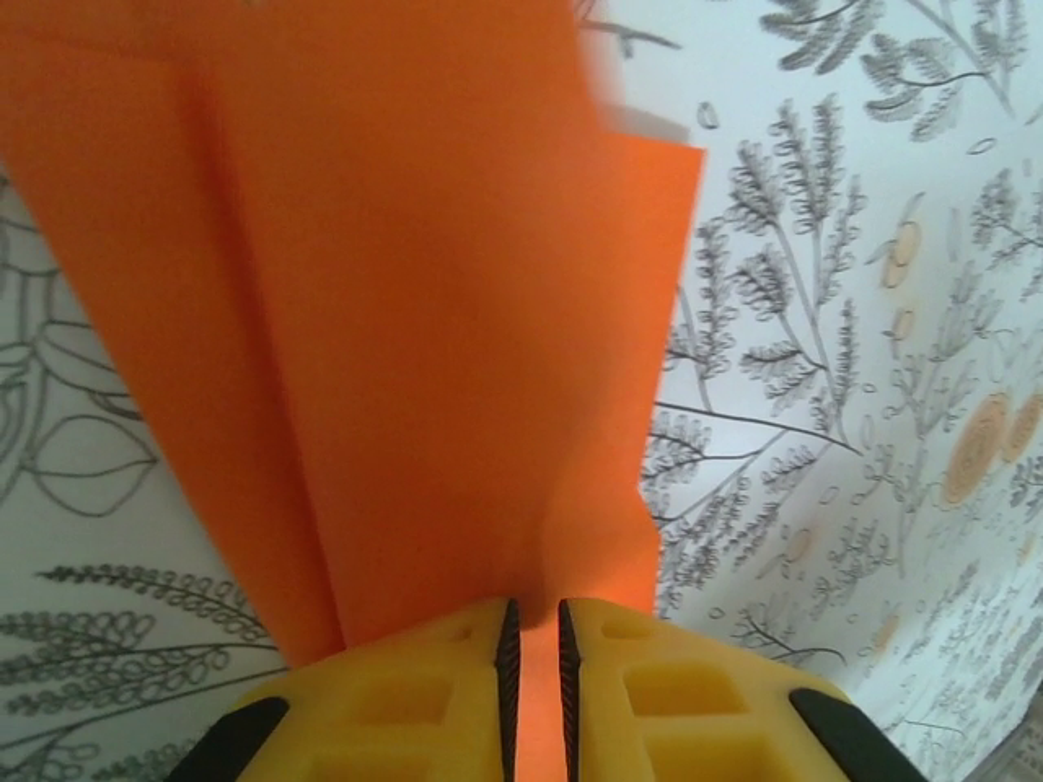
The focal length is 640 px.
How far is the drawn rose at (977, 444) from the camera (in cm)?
20.1
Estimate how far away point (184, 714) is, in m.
0.07
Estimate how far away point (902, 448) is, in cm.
16.4
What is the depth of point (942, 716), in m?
0.31
